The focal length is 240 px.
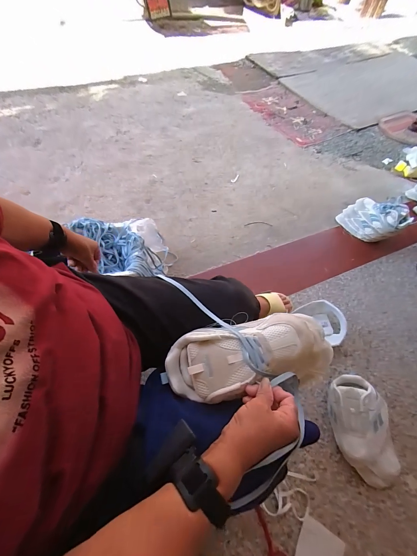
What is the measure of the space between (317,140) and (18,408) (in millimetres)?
1887

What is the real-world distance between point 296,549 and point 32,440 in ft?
2.48

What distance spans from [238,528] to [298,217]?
110.9 cm

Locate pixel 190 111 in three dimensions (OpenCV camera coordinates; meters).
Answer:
(-0.131, -1.222, 1.803)

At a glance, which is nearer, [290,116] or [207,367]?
[207,367]

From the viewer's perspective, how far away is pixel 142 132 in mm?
1647

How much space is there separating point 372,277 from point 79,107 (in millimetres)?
2218

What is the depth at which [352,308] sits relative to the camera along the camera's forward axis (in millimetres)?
921

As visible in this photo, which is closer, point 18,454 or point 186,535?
point 18,454

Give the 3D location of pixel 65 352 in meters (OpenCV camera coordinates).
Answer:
(-0.152, 0.080, 0.261)

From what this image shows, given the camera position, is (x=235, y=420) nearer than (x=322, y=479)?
Yes

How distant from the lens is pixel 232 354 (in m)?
0.35

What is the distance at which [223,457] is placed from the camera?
0.27m

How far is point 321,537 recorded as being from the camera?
618 millimetres

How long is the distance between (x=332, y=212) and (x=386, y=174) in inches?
23.04

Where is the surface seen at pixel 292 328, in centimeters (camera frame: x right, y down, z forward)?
(12.7, 7.6, 37.1)

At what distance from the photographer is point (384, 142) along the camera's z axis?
1509 mm

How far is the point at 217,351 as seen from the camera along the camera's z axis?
14.00 inches

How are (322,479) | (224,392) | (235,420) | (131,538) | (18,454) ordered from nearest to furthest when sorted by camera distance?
(18,454) → (131,538) → (235,420) → (224,392) → (322,479)

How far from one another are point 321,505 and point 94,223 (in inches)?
42.61

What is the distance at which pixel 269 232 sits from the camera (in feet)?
3.60

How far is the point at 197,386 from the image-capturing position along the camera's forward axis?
0.35 m

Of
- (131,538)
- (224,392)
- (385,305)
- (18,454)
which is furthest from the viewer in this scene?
(385,305)
